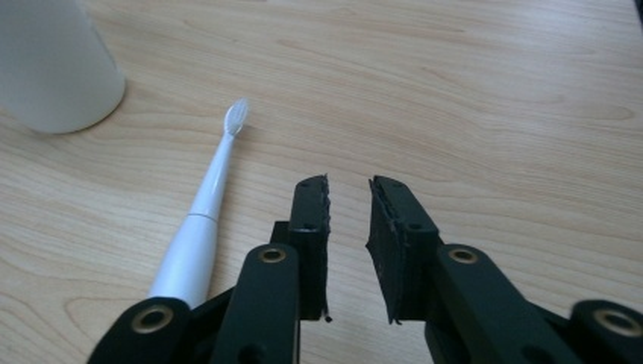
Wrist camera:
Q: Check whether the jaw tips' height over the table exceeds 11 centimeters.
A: no
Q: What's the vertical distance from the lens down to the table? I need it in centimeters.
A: 16.4 centimeters
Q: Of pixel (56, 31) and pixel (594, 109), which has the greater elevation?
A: pixel (56, 31)
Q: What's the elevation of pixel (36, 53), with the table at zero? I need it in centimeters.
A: 5.6 centimeters
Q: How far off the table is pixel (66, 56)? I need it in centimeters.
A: 4.8 centimeters
